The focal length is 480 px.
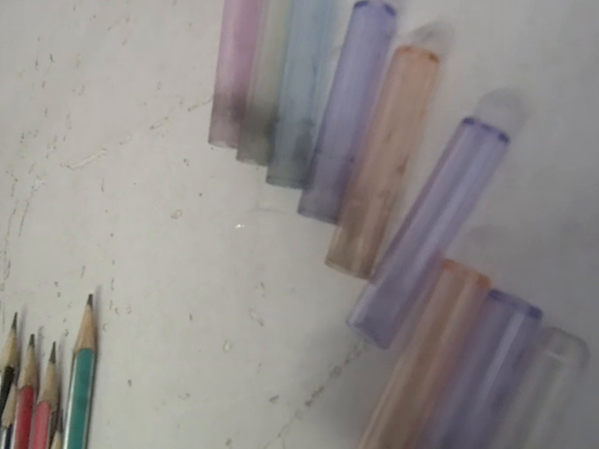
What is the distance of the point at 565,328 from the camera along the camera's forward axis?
97 millimetres

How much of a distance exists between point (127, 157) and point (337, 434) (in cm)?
10.0

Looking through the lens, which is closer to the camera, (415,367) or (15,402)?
(415,367)

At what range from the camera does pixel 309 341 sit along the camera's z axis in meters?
0.119

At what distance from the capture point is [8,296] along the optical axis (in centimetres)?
17.6

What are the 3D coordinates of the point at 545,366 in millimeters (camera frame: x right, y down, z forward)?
(45, 25, 97)

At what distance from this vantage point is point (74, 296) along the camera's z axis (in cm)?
15.9

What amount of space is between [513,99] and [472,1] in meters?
0.022

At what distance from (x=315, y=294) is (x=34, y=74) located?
14.2 cm

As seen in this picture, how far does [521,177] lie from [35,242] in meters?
0.160

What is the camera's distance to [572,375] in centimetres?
9.6

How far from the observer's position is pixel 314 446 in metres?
0.116

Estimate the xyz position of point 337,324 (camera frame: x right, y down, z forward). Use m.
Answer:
(0.008, 0.022, 0.116)

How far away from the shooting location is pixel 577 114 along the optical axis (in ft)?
0.325

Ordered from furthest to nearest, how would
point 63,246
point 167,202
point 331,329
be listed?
1. point 63,246
2. point 167,202
3. point 331,329

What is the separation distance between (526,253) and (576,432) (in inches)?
1.24

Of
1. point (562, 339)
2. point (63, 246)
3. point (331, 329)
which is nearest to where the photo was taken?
point (562, 339)

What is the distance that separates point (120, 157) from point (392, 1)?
0.092 meters

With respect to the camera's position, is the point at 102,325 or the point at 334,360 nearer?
the point at 334,360

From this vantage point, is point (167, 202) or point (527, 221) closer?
point (527, 221)

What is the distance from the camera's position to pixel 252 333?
126 mm

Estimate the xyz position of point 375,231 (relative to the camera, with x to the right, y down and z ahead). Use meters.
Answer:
(0.016, 0.002, 0.111)

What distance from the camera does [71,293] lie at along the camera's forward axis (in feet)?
0.524
